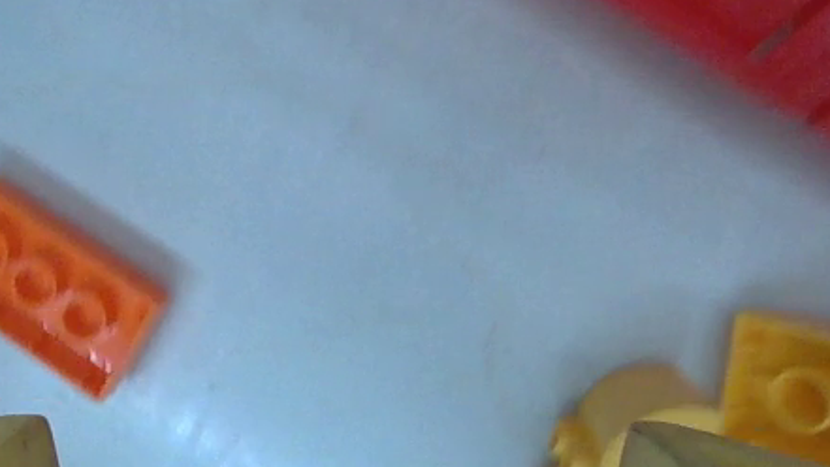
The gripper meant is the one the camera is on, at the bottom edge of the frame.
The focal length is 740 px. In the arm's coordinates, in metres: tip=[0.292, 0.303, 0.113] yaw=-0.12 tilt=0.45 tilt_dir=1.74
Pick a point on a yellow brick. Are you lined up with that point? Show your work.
Yellow brick: pixel (806, 398)
Where the gripper would land: (390, 309)
Gap right in the image: about 0.091 m
Gap up in the image: about -0.013 m
Image right, in the arm's axes = (cos(yaw), sin(yaw)) = (cos(-0.12), sin(-0.12)) = (0.993, -0.120)
Image up, in the arm's axes = (-sin(yaw), cos(yaw)) = (0.120, 0.993)
Move = gap right * image right + gap up * image up = 0.091 * (0.993, -0.120) + (-0.013) * (0.120, 0.993) = (0.089, -0.024) m
Target = tip + move = (0.292, 0.303) + (0.089, -0.024) = (0.381, 0.279) m
Distance to move = sqrt(0.089^2 + (-0.024)^2) = 0.092 m
Lined up (within 0.02 m)? 0.092 >= 0.02, so no
